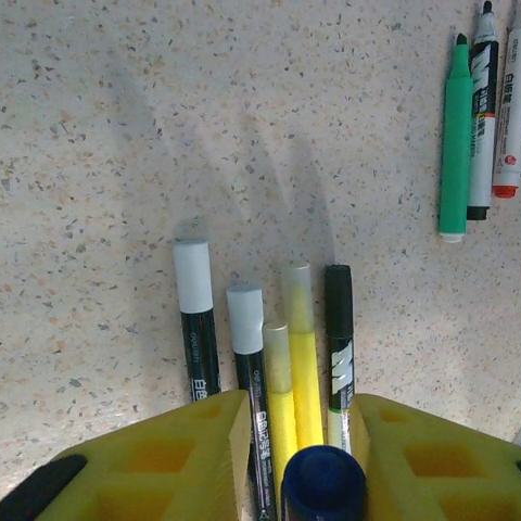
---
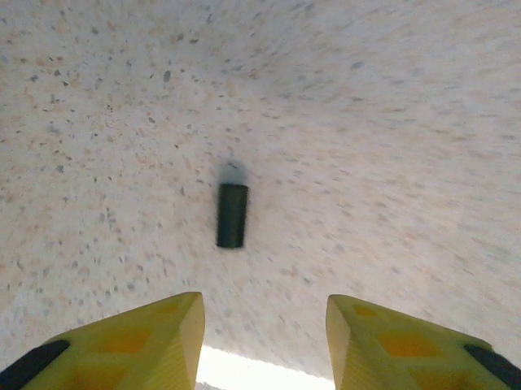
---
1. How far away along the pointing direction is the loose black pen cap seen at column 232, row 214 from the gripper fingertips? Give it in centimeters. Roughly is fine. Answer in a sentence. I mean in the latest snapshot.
The loose black pen cap seen at column 232, row 214 is 6 centimeters ahead.
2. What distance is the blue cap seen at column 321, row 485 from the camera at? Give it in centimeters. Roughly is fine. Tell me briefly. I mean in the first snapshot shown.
8 centimeters, roughly.
